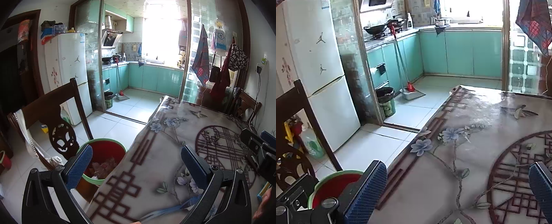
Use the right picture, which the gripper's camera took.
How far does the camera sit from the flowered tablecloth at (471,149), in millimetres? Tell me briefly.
Around 480mm.
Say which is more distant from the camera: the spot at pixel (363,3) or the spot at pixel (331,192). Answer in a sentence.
The spot at pixel (363,3) is the more distant one.
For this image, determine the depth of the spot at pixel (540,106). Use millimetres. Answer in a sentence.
That's 580mm.
